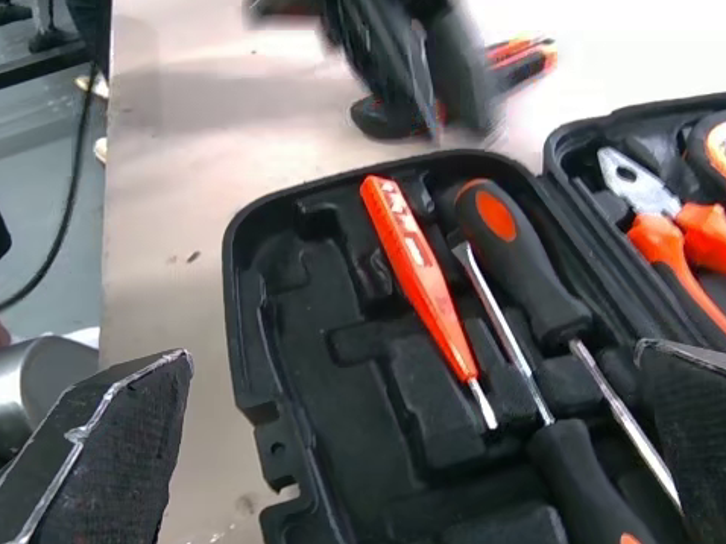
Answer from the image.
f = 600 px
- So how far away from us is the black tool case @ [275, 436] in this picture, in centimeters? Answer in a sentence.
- It's roughly 18.7 centimetres from the lens.
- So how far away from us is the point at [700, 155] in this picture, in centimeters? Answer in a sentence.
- It's roughly 26.3 centimetres from the lens.
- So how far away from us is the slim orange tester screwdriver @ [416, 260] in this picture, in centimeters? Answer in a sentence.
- It's roughly 23.9 centimetres from the lens.
